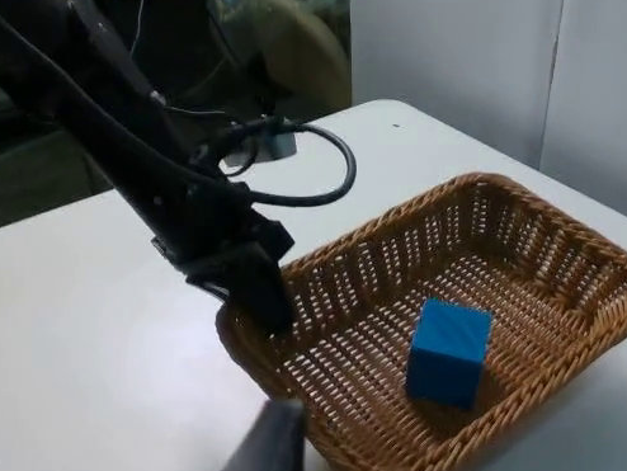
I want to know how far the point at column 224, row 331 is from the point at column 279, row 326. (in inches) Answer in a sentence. Between the point at column 224, row 331 and the point at column 279, row 326, the distance is 1.9 inches.
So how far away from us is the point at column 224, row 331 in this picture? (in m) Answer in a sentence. Along the camera's viewing axis, the point at column 224, row 331 is 0.523 metres out.
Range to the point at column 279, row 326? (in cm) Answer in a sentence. The z-distance from the camera to the point at column 279, row 326 is 55.6 centimetres.
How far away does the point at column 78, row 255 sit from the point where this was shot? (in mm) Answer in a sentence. The distance between the lens and the point at column 78, row 255 is 799 millimetres.
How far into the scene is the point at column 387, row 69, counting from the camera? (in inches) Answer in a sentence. The range from the camera to the point at column 387, row 69 is 47.4 inches.
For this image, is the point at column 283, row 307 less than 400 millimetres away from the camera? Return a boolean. False
